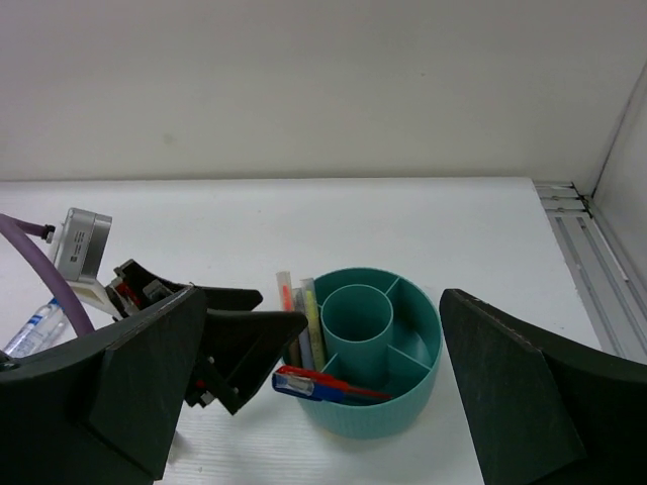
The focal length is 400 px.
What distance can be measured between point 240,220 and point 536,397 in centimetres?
58.8

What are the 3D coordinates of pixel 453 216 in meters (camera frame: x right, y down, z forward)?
(0.199, -0.036, 0.593)

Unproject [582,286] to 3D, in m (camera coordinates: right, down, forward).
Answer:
(0.329, 0.057, 0.493)

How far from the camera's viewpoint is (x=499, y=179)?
64.6 cm

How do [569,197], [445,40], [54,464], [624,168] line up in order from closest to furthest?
[54,464]
[445,40]
[624,168]
[569,197]

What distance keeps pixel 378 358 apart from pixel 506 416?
0.254 m

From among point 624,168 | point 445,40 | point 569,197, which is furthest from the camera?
point 569,197

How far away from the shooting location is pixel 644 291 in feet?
1.639

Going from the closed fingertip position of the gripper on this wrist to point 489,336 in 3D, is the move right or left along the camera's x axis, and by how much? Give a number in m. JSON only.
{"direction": "right", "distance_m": 0.045}

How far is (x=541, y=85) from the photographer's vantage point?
548mm

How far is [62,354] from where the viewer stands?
84mm

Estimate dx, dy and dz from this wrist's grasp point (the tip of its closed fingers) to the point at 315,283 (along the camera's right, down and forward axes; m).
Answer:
(-0.004, 0.022, 0.257)

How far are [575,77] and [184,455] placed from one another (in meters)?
0.662

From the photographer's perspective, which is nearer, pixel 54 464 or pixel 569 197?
pixel 54 464

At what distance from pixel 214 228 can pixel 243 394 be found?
1.314 feet

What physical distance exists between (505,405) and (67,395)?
0.095 m

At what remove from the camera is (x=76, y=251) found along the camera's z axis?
0.772 ft

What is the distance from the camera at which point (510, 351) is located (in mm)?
93

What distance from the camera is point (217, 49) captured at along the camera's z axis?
1.863 feet

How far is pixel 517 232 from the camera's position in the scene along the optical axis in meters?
0.555

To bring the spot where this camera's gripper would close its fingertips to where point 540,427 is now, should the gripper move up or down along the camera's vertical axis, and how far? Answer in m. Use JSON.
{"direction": "down", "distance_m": 0.018}

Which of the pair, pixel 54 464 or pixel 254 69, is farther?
pixel 254 69

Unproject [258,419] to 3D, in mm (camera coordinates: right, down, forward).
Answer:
(-63, 181, 402)

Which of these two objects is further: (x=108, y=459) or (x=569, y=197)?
(x=569, y=197)

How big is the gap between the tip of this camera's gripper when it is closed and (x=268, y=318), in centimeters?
14.4

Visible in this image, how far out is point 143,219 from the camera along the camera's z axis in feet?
2.195

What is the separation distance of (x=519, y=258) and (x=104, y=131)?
696 millimetres
